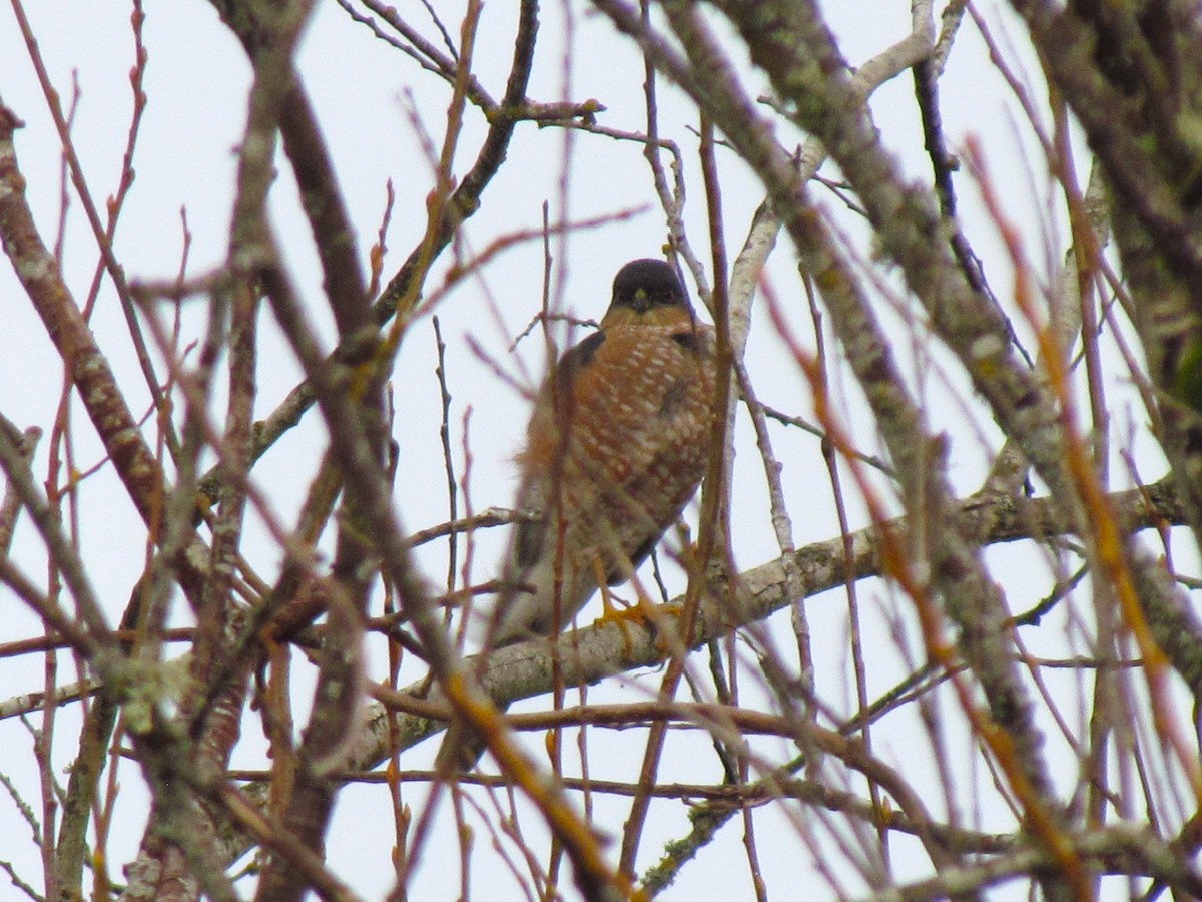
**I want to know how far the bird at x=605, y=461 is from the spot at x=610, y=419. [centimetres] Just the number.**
2.8

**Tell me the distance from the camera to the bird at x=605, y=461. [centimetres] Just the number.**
125.6

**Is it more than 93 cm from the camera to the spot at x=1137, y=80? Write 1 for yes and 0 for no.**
0

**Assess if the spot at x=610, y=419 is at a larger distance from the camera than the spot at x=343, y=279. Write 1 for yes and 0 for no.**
1

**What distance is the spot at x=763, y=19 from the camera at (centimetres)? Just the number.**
67.7

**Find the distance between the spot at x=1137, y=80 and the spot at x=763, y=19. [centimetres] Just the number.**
10.9

